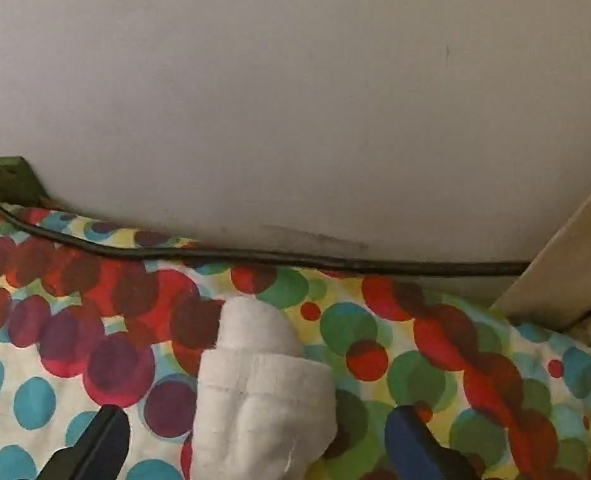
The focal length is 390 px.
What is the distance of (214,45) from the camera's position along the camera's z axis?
0.116 m

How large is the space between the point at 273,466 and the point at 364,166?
0.104 meters

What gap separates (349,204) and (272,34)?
72 millimetres

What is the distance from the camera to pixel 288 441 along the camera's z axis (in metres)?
0.096

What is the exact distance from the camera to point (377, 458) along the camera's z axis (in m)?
0.122

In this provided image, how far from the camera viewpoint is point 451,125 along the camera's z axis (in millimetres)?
116

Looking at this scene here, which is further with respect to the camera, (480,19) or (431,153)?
(431,153)

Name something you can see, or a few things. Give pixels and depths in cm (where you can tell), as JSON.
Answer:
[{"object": "rolled white bandage", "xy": [262, 415], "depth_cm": 9.8}, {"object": "black cable", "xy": [195, 251]}]

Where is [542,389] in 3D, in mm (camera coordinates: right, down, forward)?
(108, 58, 133)

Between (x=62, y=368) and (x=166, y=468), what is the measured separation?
6.5cm

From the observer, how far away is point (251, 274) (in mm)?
167

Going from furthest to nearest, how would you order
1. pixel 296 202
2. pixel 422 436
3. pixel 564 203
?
pixel 296 202 > pixel 564 203 > pixel 422 436

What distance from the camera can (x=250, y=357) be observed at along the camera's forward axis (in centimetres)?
10.9

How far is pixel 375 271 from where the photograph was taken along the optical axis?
15.0 cm

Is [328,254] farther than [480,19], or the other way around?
[328,254]

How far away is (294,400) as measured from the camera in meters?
0.102

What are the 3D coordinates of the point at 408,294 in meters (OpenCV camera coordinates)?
(0.049, 0.022, 0.162)

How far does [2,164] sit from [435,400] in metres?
0.262
